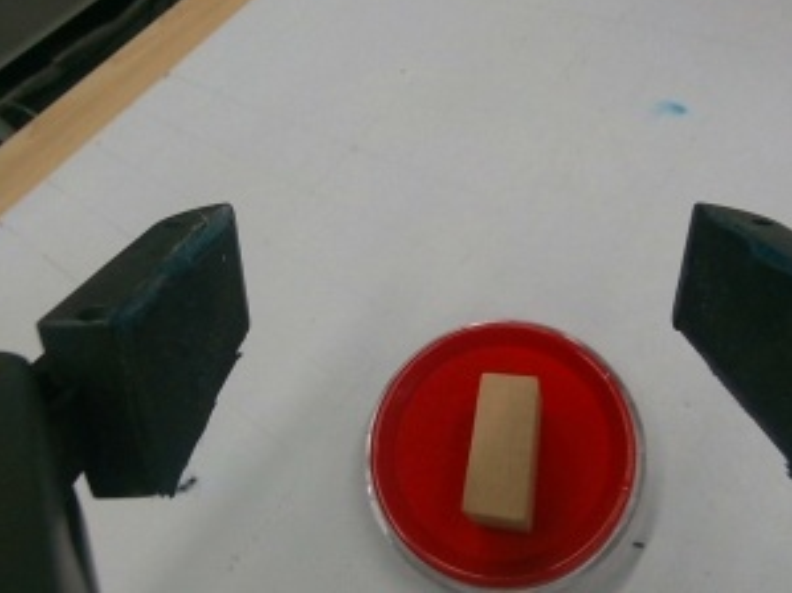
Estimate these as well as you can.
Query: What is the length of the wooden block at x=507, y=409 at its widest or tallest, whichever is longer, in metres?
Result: 0.04
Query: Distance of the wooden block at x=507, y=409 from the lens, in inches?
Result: 6
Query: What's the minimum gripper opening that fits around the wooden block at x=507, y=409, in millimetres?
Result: 16
